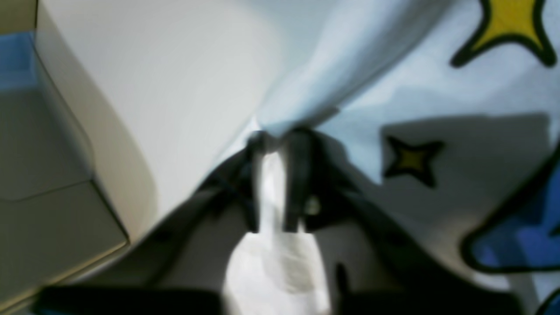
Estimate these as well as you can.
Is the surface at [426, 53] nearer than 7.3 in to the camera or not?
Yep
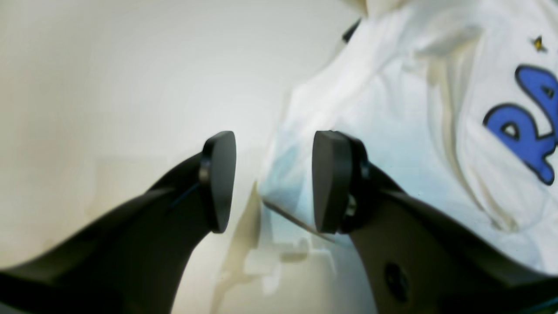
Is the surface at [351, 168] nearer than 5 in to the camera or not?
Yep
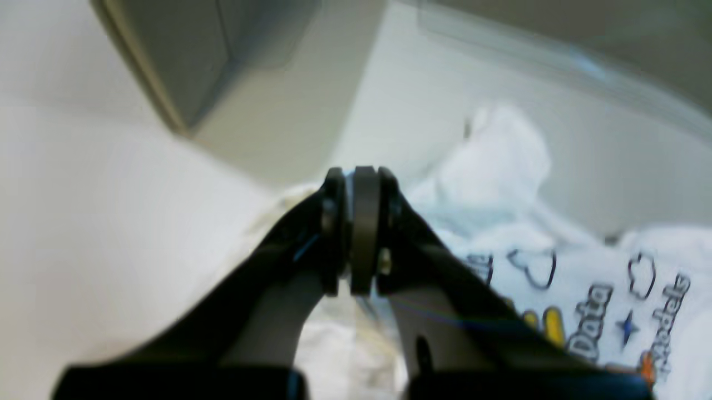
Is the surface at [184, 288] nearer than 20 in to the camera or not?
Yep
